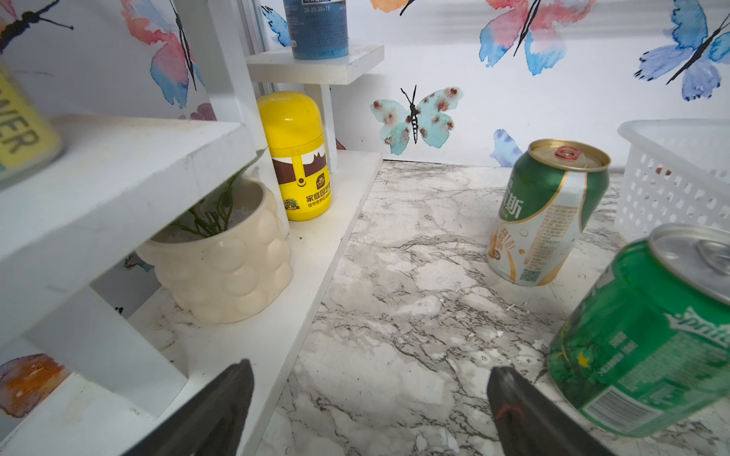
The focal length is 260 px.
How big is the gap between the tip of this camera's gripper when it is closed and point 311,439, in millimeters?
105

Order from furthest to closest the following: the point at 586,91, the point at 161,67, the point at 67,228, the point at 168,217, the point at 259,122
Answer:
the point at 586,91, the point at 161,67, the point at 259,122, the point at 168,217, the point at 67,228

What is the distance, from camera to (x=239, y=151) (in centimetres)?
11.7

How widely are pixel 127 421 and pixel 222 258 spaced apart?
108mm

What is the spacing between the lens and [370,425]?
0.17 m

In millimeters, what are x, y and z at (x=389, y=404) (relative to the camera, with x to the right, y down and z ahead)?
(14, 110, 175)

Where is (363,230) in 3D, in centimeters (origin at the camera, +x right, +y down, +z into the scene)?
(-0.6, -0.2, 31.4)

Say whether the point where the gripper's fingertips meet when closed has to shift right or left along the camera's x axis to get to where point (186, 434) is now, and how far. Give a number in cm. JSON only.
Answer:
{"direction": "left", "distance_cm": 4.7}

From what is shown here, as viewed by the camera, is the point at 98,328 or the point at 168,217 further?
the point at 98,328

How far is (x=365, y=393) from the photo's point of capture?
181 mm

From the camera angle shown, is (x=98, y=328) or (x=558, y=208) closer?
(x=98, y=328)

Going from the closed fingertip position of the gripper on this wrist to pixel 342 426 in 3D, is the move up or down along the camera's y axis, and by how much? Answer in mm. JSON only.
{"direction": "down", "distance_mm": 68}

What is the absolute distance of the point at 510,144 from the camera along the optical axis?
43.2 centimetres

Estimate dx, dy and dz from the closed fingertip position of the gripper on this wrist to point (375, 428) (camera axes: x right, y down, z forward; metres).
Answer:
(0.005, 0.068, 0.070)

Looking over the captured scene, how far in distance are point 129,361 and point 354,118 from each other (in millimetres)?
437

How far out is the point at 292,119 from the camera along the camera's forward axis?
24.8cm

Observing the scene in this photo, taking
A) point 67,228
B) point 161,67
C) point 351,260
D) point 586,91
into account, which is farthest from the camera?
point 586,91

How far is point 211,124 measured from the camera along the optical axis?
4.70 inches

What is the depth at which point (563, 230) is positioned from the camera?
0.648 ft

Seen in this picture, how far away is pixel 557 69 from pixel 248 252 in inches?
18.39

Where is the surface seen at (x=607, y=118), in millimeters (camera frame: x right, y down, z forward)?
(358, -160, 384)

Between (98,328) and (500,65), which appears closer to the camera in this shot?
(98,328)

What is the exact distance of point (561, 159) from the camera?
7.43 inches

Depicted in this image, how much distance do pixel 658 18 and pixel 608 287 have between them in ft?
1.35

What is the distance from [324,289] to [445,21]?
1.278 feet

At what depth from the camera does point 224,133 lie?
0.11 metres

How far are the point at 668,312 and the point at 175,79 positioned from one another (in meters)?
0.48
